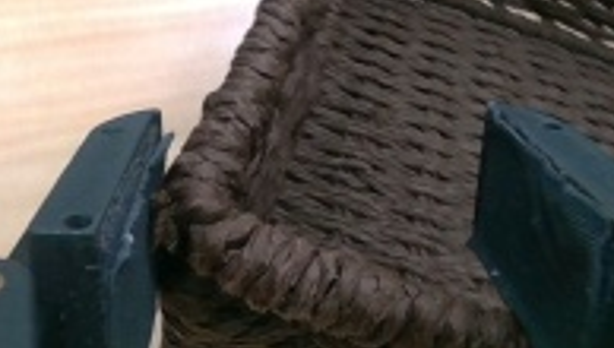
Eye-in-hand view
Prompt: Estimate the camera's range to pixel x=55, y=118. (in inches) Tell me briefly.
Response: It's 9.8 in away.

Prompt: Straight-line distance, pixel x=590, y=112 to pixel x=558, y=153, in inches? Tell me briefly.
Response: My estimate is 9.4 in.

Prompt: what depth is pixel x=590, y=112 at
(in inches) Tell me briefly.
Response: Depth: 12.1 in.

Prompt: what is distance between pixel x=1, y=26 and pixel x=55, y=118
(in inches) Tell me briefly.
Response: Roughly 2.3 in in a straight line.

Prompt: Okay, how far behind pixel x=368, y=292 does pixel x=150, y=39 sit, in inches? Tell me briefly.
Response: Approximately 7.8 in.

